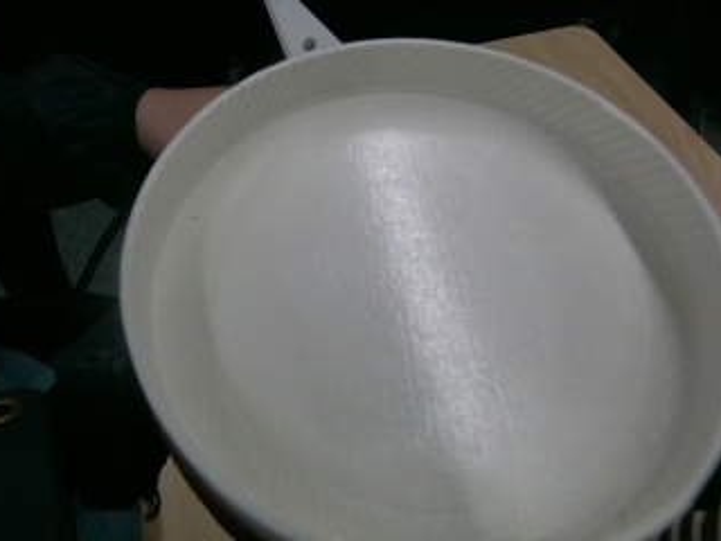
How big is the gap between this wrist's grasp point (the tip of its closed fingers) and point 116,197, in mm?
312

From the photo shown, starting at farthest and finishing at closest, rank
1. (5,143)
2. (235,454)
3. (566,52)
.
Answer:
1. (566,52)
2. (5,143)
3. (235,454)

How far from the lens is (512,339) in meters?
0.090

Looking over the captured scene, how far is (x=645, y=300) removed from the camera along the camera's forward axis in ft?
0.306

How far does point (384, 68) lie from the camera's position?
11.7cm

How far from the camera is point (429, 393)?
84 mm

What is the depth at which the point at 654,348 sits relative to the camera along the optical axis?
0.291 feet

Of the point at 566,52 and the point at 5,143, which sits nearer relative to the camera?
the point at 5,143

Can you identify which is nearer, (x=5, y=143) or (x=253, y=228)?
(x=253, y=228)

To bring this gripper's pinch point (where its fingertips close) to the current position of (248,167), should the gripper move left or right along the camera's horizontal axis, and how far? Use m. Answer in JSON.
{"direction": "left", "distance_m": 0.027}

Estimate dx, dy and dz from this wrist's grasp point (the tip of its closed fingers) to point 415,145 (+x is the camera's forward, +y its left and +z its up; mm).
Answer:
(2, -9, 36)

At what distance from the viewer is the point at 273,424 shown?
7.8cm

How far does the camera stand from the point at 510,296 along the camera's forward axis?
0.094 m

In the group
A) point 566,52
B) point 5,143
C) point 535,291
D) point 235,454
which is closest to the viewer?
point 235,454

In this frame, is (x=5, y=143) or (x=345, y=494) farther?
(x=5, y=143)

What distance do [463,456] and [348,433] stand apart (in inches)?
0.74

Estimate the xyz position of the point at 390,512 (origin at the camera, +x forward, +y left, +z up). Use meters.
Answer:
(0.075, -0.005, -0.037)

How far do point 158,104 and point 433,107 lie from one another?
26.2 centimetres

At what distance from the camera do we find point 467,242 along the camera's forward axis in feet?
0.327

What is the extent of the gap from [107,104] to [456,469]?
34.1 centimetres

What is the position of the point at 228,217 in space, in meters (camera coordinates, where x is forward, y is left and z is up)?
(0.095, 0.026, 0.010)

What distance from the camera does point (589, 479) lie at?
7.8 centimetres

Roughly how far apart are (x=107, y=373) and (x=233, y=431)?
0.021m

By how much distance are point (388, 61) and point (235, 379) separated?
81 mm

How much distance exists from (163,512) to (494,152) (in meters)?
0.336

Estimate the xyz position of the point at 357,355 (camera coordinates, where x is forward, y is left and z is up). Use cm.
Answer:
(8.6, 0.1, -1.5)

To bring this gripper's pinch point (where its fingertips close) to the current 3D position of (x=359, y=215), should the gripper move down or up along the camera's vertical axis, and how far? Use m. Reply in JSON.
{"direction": "up", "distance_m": 0.018}
